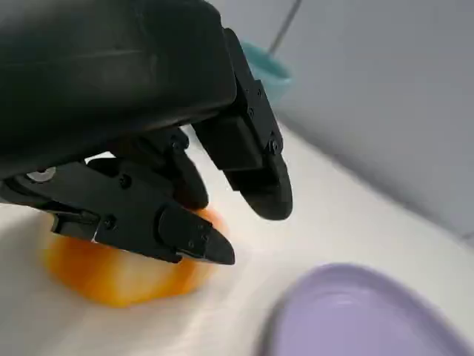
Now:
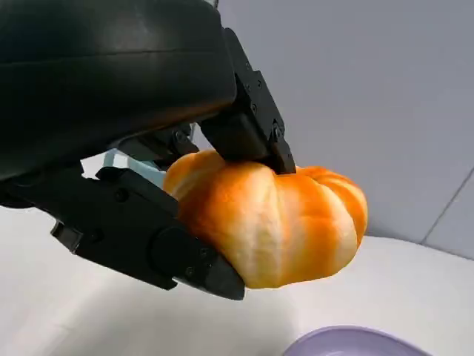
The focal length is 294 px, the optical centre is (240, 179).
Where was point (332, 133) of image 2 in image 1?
[387, 96]
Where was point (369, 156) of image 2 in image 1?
[415, 132]
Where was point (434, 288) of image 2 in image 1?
[429, 273]
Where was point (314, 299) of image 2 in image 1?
[317, 240]
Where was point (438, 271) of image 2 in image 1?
[438, 261]
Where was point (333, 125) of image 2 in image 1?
[391, 88]
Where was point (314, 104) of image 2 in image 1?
[380, 59]
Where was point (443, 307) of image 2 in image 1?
[432, 291]
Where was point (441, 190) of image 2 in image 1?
out of view
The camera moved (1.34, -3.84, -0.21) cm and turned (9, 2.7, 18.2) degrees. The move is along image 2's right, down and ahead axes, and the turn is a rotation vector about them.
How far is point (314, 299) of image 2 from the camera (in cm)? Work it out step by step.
In image 1: (317, 240)
Lens distortion: small
With the camera's turn undone = (317, 240) rotated by (-9, -2.7, -18.2) degrees = (328, 262)
Shift in y = 262 − 299 = -37 px
Pixels from centre = 262 − 179 = 83 px
Depth = (focal length × move down − pixels from centre × move ahead) ÷ shift = (294 × (-3.84) − 83 × (-0.21)) ÷ (-37) = (-1128.96 − (-17.43)) ÷ (-37) = -1111.53 ÷ (-37) = 30.0 cm
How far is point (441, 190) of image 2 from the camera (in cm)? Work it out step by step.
In image 1: out of view, so can't triangulate
Depth by eye ≈ 40.4 cm
